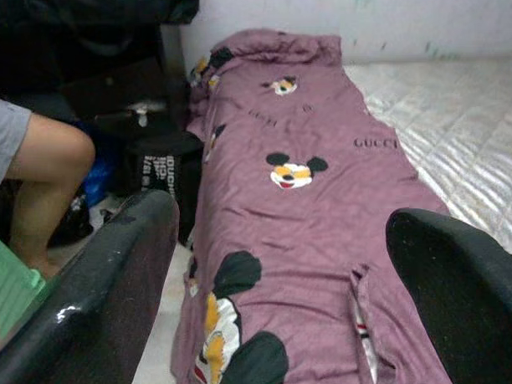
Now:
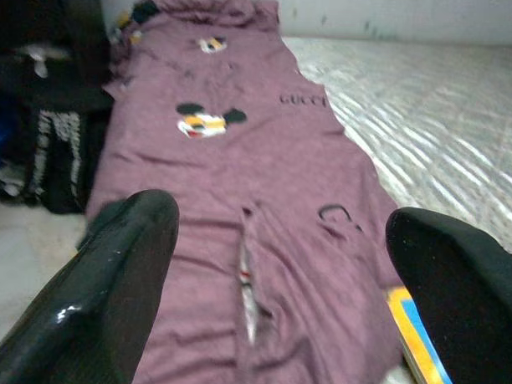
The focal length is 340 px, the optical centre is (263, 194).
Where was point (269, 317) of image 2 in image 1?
[391, 367]
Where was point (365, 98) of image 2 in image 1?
[432, 133]
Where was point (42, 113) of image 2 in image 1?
[145, 158]
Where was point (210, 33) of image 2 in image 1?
[280, 72]
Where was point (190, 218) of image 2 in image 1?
[301, 271]
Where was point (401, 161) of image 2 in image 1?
[475, 204]
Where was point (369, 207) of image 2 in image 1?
hidden
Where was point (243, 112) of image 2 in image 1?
[324, 160]
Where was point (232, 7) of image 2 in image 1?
[298, 46]
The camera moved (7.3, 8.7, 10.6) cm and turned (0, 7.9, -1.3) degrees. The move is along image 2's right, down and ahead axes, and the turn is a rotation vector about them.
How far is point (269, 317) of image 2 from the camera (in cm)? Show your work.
Match in image 1: (391, 367)
Lens distortion: small
Without the rotation = (391, 367) rotated by (0, -7.9, 1.3) degrees = (336, 362)
Shift in x = 336 − 269 = 67 px
Pixels from centre = 336 − 263 = 73 px
Depth = (focal length × move right − pixels from centre × move ahead) ÷ shift = (340 × 7.3 − 73 × 10.6) ÷ 67 = (2482 − 773.8) ÷ 67 = 1708.2 ÷ 67 = 25.5 cm
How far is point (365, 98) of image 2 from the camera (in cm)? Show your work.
Match in image 1: (432, 133)
Lens distortion: small
Without the rotation = (432, 133) rotated by (0, -7.9, 1.3) degrees = (378, 140)
Shift in y = 140 − 98 = 42 px
Pixels from centre = 140 − 194 = -54 px
Depth = (focal length × move down − pixels from centre × move ahead) ÷ shift = (340 × 8.7 − (-54) × 10.6) ÷ 42 = (2958 − (-572.4)) ÷ 42 = 3530.4 ÷ 42 = 84.1 cm
